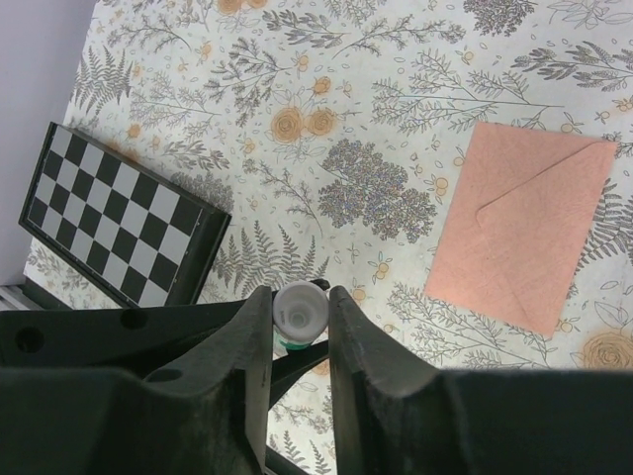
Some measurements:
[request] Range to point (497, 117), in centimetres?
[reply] 38.3 cm
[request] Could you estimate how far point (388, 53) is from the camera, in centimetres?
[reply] 42.6 cm
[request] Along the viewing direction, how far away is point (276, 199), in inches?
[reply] 18.5 in
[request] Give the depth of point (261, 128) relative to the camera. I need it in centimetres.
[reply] 48.3 cm
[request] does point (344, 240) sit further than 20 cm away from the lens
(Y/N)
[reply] Y
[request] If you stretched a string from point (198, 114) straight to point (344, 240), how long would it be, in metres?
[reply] 0.248 m
